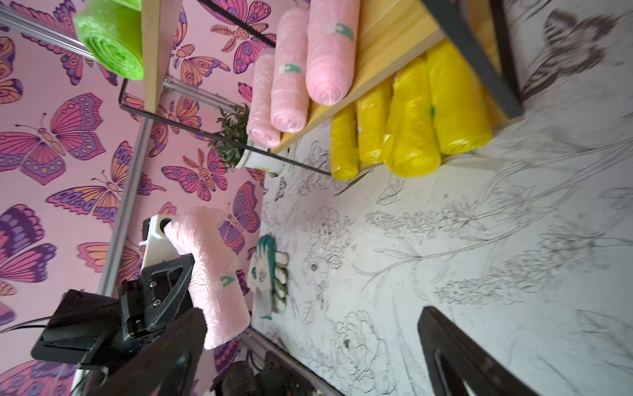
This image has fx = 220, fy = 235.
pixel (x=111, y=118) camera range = 663 millimeters
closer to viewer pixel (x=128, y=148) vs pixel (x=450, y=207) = pixel (x=450, y=207)
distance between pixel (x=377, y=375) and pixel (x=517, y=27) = 468 millimeters
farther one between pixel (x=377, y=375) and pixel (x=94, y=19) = pixel (x=377, y=375)
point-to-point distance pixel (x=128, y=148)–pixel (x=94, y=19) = 624 millimeters
